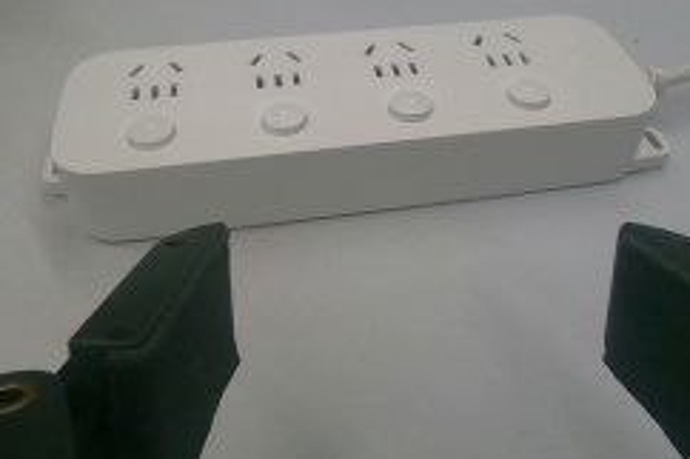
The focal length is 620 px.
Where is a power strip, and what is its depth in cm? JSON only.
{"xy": [283, 129], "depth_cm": 19.4}
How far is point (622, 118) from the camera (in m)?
0.205
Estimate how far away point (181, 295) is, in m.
0.079
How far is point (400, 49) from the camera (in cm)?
22.8
